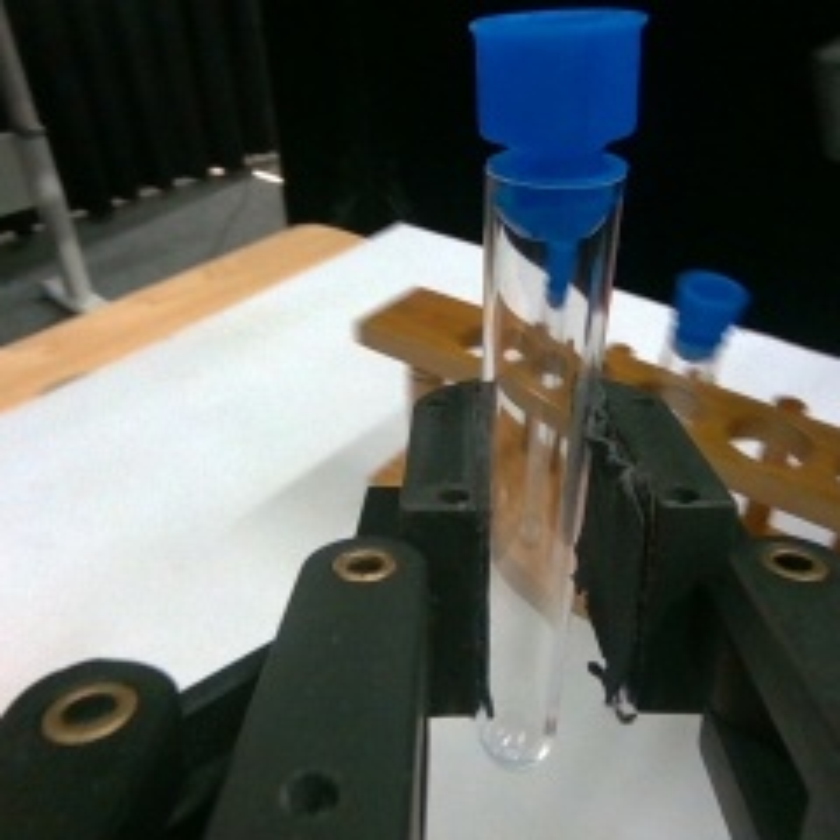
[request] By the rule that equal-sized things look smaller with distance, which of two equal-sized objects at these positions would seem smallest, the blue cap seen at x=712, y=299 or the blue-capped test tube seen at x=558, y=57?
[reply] The blue cap
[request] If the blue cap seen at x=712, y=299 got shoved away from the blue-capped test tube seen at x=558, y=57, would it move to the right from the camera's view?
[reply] Yes
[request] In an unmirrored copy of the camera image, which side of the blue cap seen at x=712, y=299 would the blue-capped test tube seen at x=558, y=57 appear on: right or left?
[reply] Left
